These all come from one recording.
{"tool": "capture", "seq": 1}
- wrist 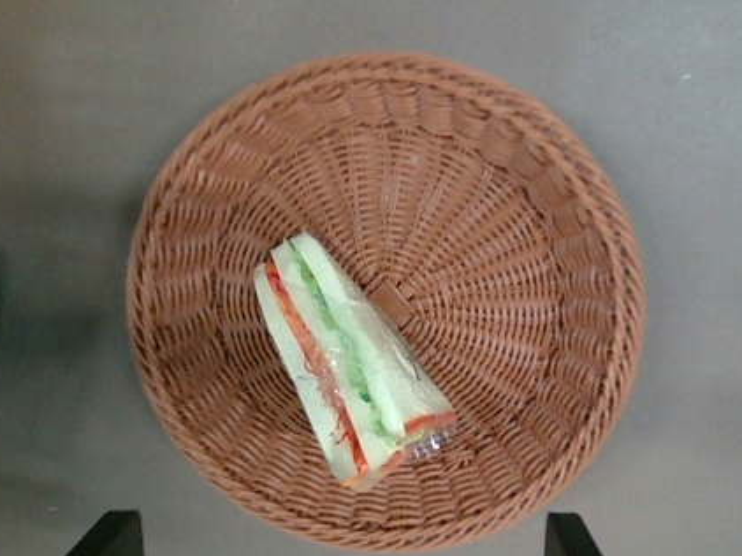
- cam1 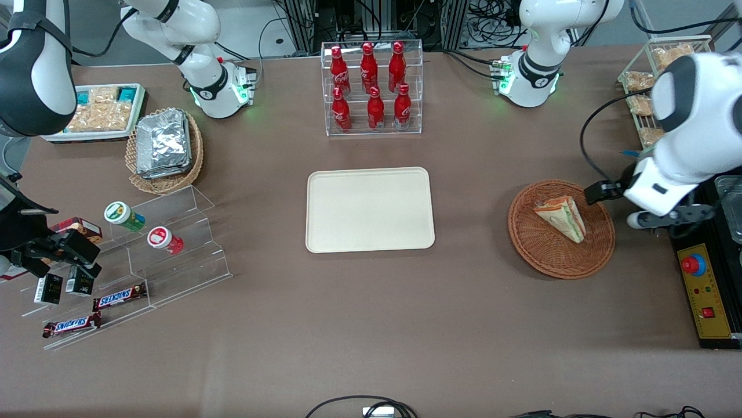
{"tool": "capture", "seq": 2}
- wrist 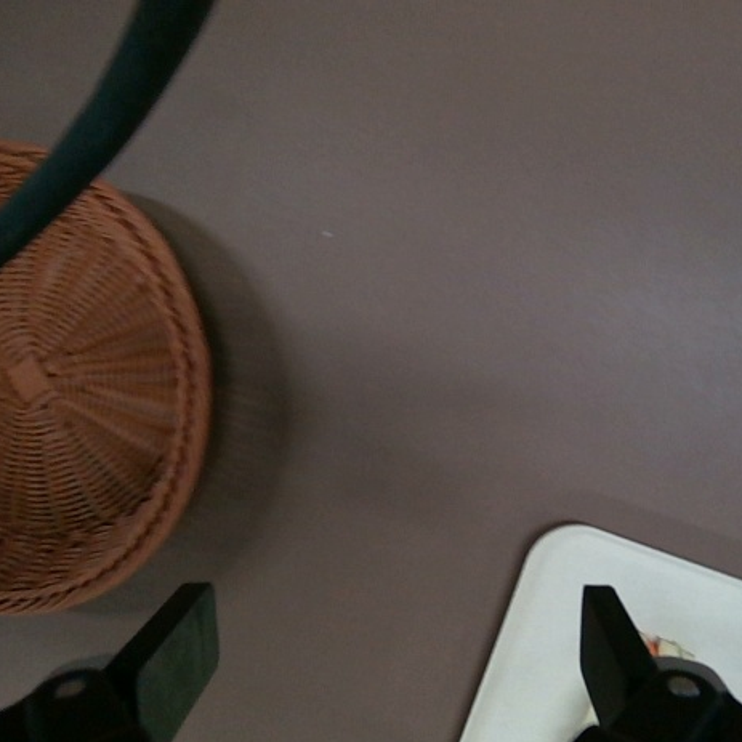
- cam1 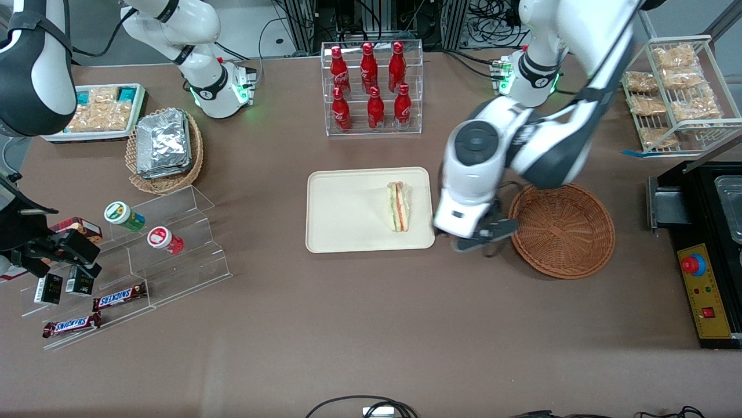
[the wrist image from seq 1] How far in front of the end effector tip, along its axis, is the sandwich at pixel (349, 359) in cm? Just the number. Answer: 19.1
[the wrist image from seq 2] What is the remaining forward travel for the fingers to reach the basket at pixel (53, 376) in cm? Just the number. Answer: 25.7
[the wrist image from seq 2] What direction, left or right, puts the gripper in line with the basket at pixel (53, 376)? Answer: left
